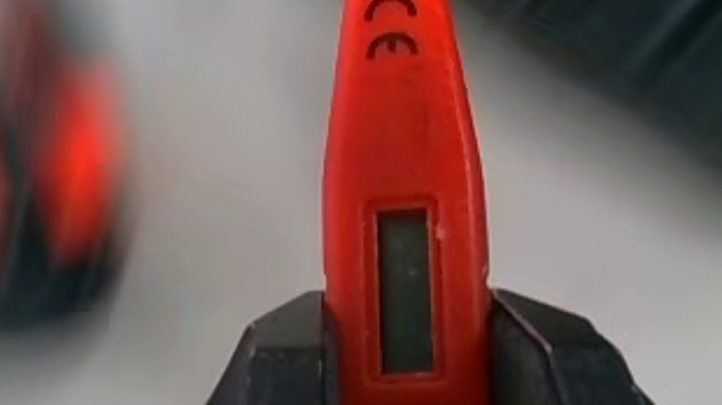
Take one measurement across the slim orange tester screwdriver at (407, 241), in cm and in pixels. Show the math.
True size ≈ 1.5 cm
Opposite edges: (326, 245), (485, 238)
Size in the image = sqrt((485 - 326)^2 + (245 - 238)^2) = 159 px
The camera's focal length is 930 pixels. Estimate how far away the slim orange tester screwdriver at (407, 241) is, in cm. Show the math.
Depth = focal length * true size / size in the image = 930 * 1.5 / 159 = 8.8 cm
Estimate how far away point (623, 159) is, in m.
0.158
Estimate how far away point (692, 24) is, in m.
0.157
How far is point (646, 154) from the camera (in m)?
0.158
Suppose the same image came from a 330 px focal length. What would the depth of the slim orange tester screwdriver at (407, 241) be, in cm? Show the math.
Depth = focal length * true size / size in the image = 330 * 1.5 / 159 = 3.1 cm
